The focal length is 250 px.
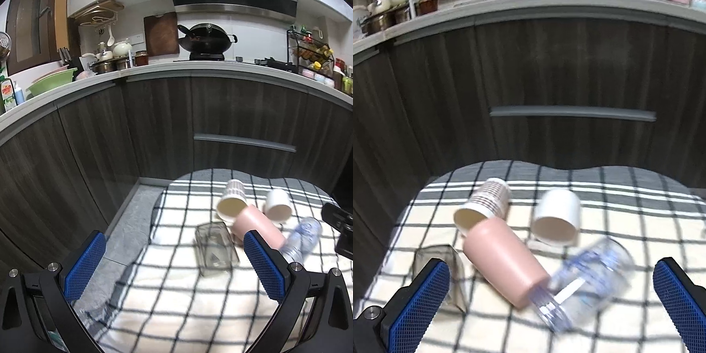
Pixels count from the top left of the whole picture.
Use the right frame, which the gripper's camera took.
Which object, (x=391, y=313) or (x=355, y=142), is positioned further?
(x=355, y=142)

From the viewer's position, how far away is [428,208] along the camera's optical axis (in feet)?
1.463

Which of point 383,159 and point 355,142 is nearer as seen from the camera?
point 355,142

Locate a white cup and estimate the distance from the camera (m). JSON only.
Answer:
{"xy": [557, 218], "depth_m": 0.316}

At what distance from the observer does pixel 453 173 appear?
0.520m

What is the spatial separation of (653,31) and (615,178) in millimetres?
499

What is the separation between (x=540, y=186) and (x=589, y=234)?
0.140 meters

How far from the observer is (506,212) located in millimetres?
391

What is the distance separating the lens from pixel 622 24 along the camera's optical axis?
586 millimetres

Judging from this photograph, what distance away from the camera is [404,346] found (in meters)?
0.062

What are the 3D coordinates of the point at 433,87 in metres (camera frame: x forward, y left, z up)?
(0.846, 0.369, 0.341)

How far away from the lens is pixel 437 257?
301 mm

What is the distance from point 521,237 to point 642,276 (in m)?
0.192

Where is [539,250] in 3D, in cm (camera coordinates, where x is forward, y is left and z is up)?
(35.0, -1.4, -10.8)

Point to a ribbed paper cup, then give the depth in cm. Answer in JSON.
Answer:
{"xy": [484, 203], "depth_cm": 35.0}

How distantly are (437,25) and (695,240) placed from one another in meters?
0.917

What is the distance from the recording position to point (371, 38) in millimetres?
633

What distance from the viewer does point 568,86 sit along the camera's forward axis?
76.6cm

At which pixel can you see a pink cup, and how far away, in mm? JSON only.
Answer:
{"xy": [504, 267], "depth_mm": 276}

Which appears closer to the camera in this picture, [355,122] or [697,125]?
[355,122]
